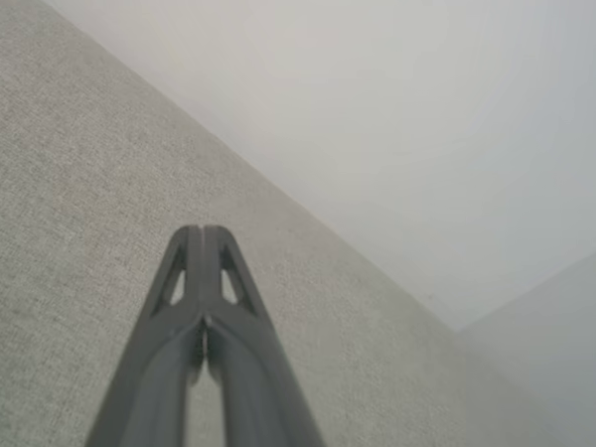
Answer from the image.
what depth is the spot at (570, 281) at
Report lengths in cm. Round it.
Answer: 87 centimeters.
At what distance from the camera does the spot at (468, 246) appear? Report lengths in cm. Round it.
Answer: 80 centimeters.
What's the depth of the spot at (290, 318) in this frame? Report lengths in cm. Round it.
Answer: 34 centimeters.
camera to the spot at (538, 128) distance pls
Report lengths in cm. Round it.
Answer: 70 centimeters.
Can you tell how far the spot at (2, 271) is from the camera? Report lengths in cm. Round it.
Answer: 20 centimeters.
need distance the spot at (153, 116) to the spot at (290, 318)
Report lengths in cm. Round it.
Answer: 20 centimeters.
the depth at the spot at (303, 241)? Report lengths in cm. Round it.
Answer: 45 centimeters.
